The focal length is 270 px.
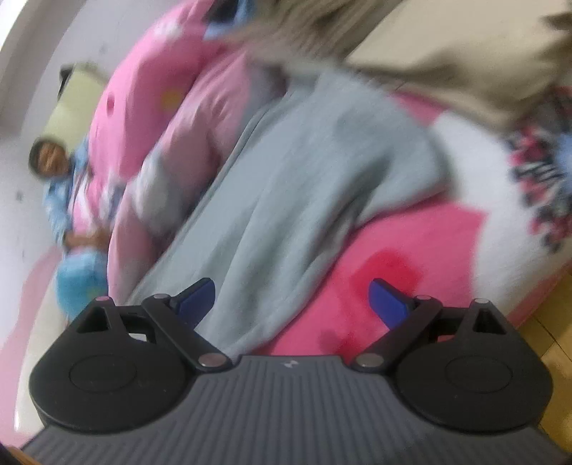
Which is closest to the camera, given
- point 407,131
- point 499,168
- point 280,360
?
point 280,360

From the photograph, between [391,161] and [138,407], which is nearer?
[138,407]

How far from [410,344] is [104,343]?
0.090m

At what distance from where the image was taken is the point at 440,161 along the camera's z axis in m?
0.196

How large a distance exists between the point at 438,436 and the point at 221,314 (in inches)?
10.40

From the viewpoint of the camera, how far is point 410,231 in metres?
0.204

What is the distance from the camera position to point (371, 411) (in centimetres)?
4.6

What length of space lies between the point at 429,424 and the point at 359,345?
0.536 feet

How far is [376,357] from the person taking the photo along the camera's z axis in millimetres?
63

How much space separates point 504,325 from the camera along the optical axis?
0.068 m

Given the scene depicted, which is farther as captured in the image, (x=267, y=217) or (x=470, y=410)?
(x=267, y=217)

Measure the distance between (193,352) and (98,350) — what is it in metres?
0.029

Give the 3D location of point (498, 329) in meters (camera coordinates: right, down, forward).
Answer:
(0.074, 0.032, 0.070)

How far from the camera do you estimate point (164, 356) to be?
0.060 meters

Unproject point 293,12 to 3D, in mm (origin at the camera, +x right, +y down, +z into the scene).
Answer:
(1, -273, 233)

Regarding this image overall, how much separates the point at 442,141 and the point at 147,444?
27.5 centimetres

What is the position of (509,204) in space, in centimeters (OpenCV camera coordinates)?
(15.5, -2.5, 14.2)

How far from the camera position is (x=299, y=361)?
0.064 m

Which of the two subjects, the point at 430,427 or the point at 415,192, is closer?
the point at 430,427

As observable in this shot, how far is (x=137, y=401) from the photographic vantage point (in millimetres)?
43

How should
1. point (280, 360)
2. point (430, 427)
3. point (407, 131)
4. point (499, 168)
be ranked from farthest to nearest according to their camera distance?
1. point (407, 131)
2. point (499, 168)
3. point (280, 360)
4. point (430, 427)

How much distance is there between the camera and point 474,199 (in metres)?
0.168

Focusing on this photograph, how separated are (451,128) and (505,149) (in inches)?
2.47
